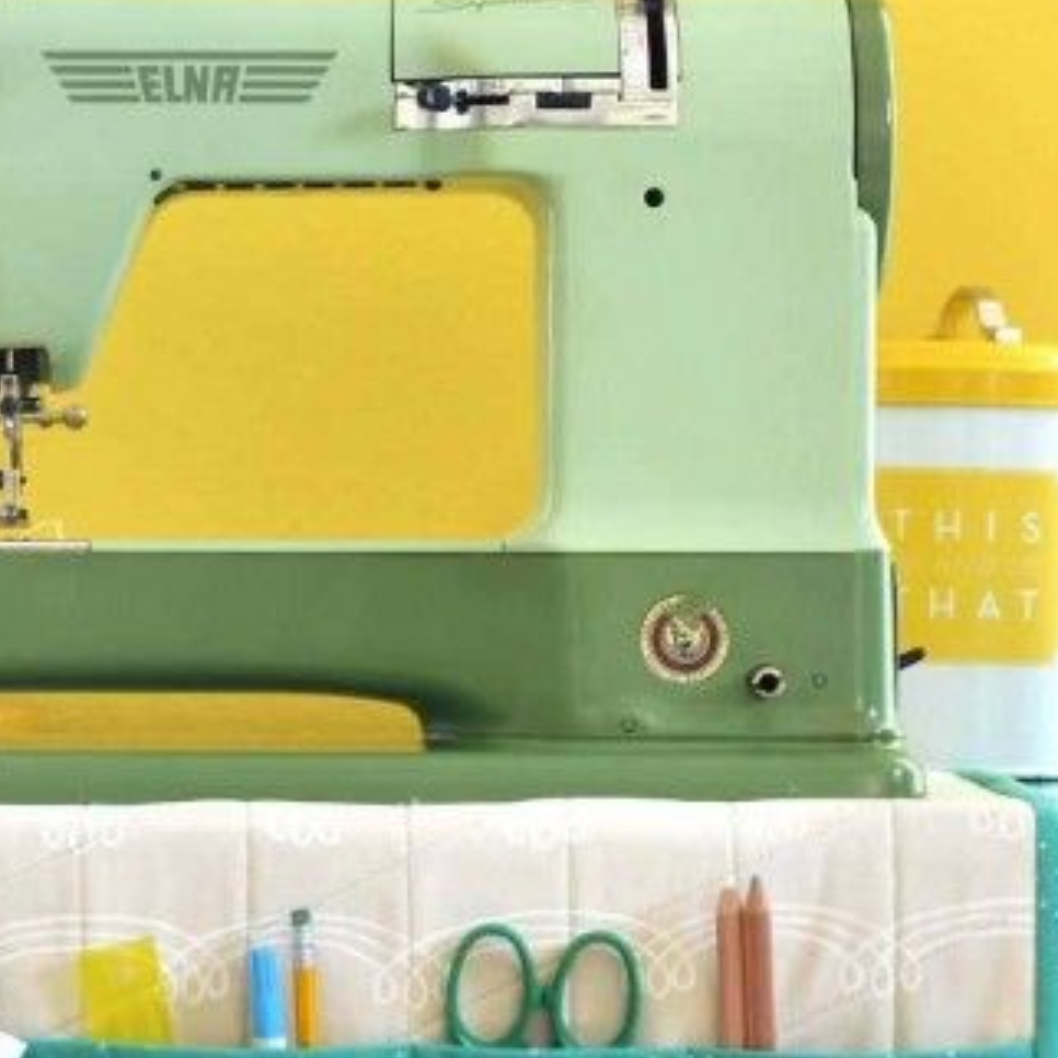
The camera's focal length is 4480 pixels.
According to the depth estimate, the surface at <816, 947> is 1.43m from the camera.
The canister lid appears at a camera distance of 1.70m.
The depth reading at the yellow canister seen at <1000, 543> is 1.71m.
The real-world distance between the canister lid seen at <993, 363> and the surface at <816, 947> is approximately 0.36m.
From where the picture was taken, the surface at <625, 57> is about 1.48m away.
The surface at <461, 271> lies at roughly 1.87m from the camera.
